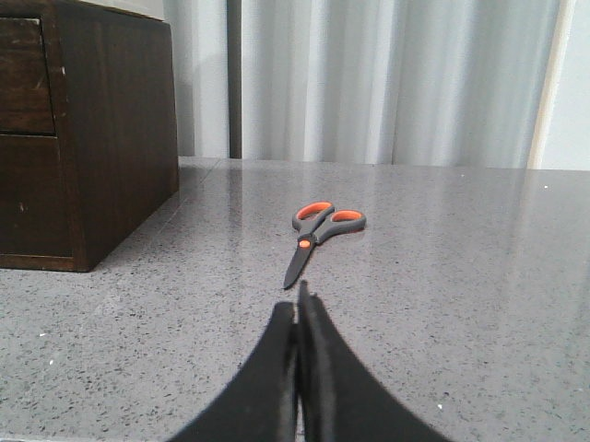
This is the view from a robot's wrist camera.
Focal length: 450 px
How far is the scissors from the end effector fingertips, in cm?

33.8cm

